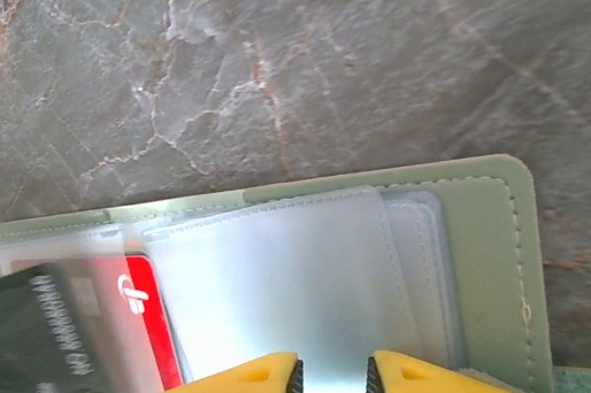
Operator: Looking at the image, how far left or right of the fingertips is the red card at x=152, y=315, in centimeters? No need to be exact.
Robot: 5 centimeters left, more or less.
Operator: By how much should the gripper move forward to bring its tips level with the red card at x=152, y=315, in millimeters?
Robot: Estimated 22 millimeters.
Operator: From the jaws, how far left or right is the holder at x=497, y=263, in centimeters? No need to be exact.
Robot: Maybe 3 centimeters right.
